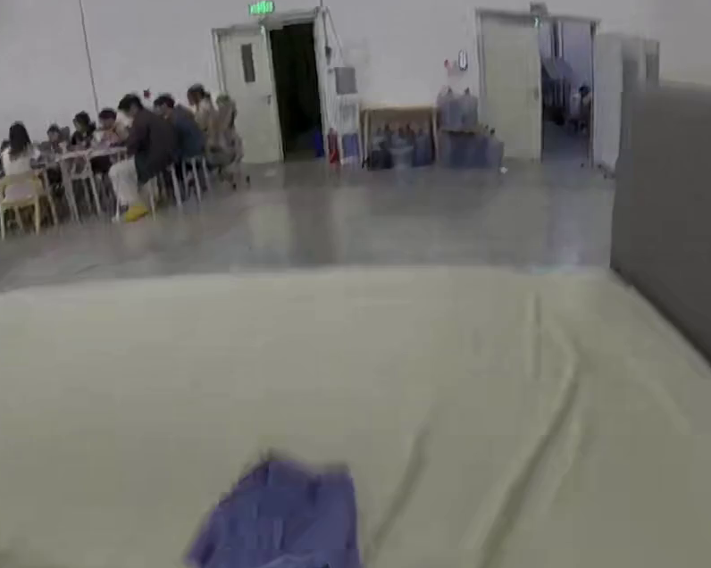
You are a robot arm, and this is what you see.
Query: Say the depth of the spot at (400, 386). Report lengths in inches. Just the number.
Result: 31.6
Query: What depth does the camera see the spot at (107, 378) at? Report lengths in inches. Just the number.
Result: 34.1
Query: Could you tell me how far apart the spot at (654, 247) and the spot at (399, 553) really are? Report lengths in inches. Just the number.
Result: 36.4
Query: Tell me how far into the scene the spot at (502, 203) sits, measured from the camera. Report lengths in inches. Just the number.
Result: 182.1
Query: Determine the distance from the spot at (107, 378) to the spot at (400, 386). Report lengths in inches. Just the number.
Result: 21.4
